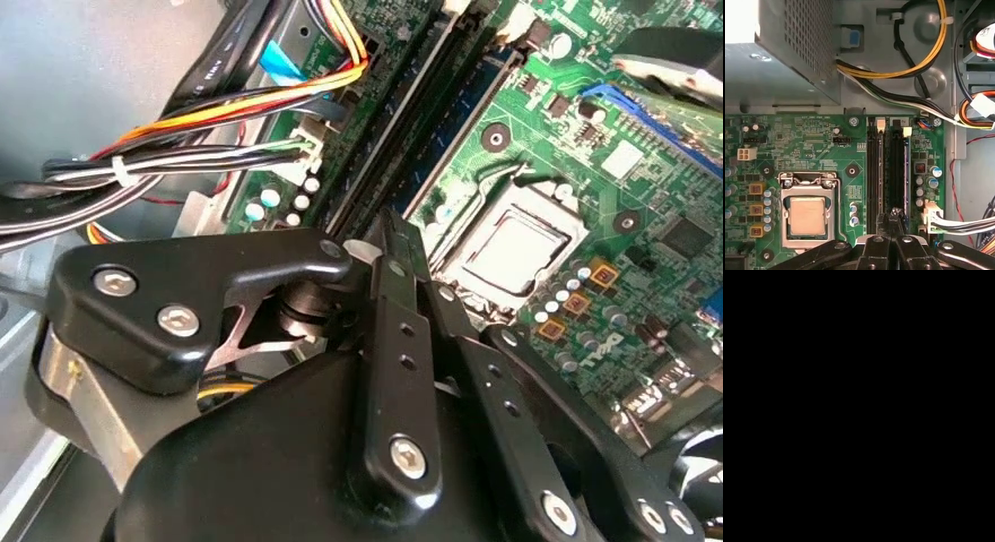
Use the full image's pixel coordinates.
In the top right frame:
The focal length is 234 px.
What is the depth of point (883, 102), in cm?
21.3
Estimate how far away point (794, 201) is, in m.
0.197
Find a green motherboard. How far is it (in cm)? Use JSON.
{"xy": [833, 182], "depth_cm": 20.0}
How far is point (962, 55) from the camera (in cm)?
20.5
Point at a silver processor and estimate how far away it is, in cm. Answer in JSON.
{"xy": [806, 214], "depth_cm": 19.7}
